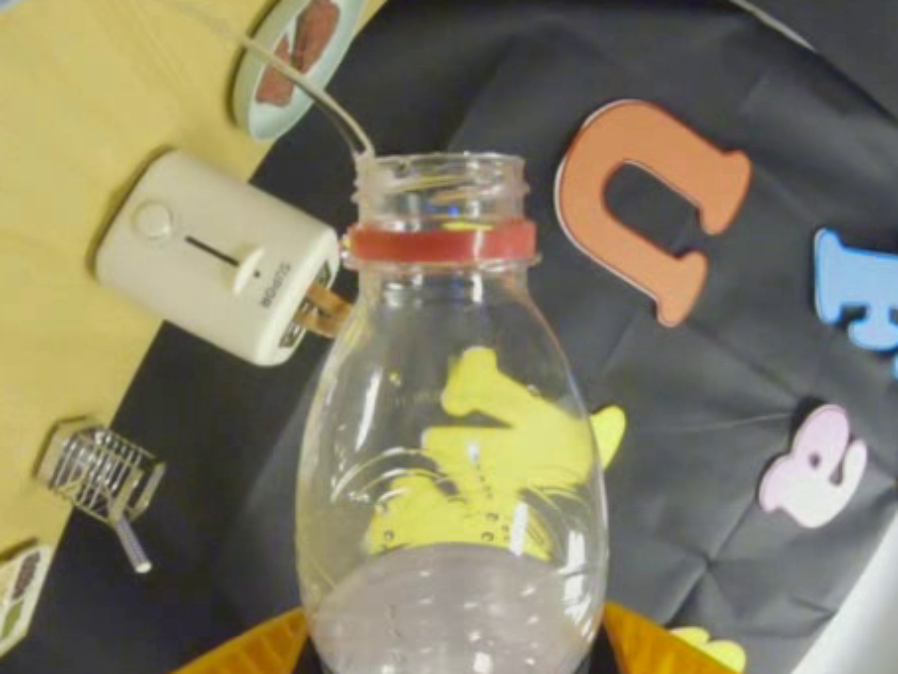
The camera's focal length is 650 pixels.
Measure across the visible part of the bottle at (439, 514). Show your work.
Actual span ≈ 5.2 cm
Edges: (298, 514), (603, 514)
Span in pixels = 603 - 298 = 305 px
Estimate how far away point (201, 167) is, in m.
0.455
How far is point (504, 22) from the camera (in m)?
0.825
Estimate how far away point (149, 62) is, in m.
0.362
